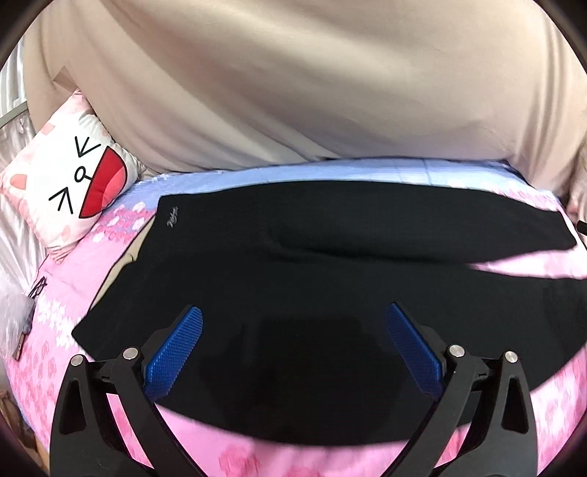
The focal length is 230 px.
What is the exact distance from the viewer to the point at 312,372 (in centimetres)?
16.2

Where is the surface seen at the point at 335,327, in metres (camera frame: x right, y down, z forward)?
(0.038, 0.079, 0.188)

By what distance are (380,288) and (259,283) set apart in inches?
4.84

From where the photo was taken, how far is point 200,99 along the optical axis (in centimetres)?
32.4

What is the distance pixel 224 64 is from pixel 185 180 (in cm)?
29.5

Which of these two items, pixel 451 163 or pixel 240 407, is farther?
pixel 451 163

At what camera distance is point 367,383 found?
0.147m

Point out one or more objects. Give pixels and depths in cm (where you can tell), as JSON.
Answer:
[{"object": "pink floral bed sheet", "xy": [73, 278]}, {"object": "white cartoon-face pillow", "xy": [70, 184]}, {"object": "beige curtain", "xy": [294, 80], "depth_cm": 26.9}]

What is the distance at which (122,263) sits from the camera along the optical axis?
0.985ft

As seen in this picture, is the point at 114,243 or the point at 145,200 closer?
the point at 114,243

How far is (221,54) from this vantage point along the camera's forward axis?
0.240 m

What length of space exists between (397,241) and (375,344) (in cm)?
11.0

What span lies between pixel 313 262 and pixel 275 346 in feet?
0.317

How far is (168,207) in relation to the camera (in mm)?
373

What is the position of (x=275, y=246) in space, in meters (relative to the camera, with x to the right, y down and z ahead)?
(-0.020, 0.009, 0.257)

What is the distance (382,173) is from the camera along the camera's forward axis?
389mm

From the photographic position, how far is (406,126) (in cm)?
30.9

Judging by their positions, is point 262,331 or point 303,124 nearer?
point 262,331
